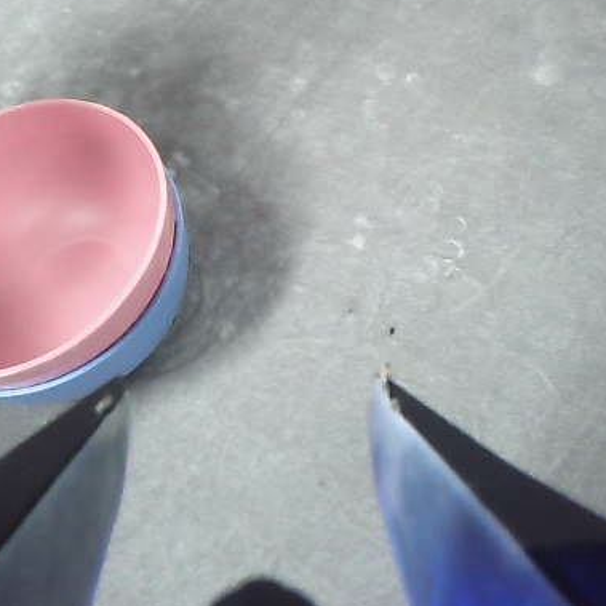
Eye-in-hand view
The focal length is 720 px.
How far is the red bowl at (15, 240) beyond where the jaws currently end, along the gripper axis, in inches?
11.0
What side-to-side motion aligns the claw with the red bowl at (15, 240), in inches? Count right as positive.
-5.3
